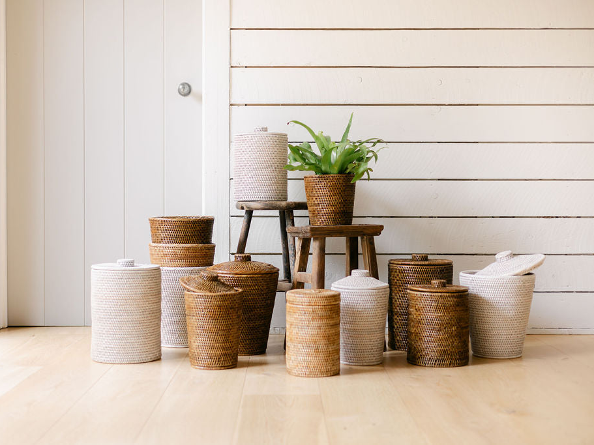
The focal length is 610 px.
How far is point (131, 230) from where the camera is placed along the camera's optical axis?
269 centimetres

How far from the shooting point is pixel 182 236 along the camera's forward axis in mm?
2296

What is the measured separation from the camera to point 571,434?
54.6 inches

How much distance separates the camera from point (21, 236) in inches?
105

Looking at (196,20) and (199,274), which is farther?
(196,20)

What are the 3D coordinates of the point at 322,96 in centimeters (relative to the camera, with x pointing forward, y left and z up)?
(261, -11, 54)

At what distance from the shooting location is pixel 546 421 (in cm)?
148

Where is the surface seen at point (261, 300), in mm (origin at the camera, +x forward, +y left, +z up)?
(2176, 127, -281)

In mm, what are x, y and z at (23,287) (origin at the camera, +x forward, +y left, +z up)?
(2681, 1218, -288)

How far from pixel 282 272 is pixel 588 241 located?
4.35ft

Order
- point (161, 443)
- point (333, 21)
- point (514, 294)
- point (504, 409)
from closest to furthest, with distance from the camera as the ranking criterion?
point (161, 443) → point (504, 409) → point (514, 294) → point (333, 21)

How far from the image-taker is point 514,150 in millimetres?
2640

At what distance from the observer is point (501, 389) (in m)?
1.75

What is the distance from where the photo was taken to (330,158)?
2.25 metres

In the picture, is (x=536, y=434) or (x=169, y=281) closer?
(x=536, y=434)

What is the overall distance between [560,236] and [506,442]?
154cm

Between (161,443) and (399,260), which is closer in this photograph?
(161,443)

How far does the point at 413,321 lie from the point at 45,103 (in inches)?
72.4

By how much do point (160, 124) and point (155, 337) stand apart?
105 centimetres

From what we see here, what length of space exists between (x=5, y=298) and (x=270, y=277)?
50.6 inches

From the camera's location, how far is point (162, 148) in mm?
2692

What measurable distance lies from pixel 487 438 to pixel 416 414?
21 cm

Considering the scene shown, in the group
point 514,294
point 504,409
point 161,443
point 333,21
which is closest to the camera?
point 161,443
